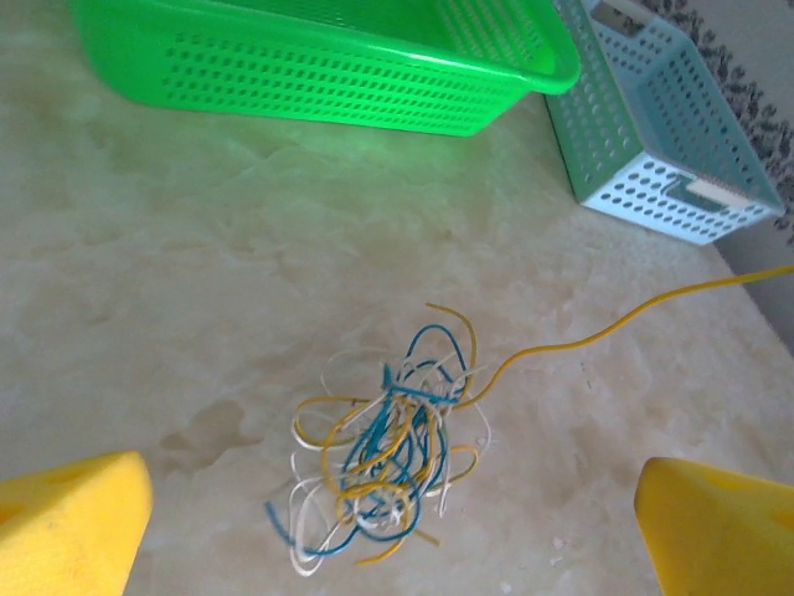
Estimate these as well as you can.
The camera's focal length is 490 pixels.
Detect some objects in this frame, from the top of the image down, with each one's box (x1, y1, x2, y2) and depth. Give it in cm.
green plastic basket: [71, 0, 579, 135], 29.8 cm
light blue plastic basket: [546, 0, 784, 245], 61.2 cm
tangled wire bundle: [265, 266, 794, 576], 23.5 cm

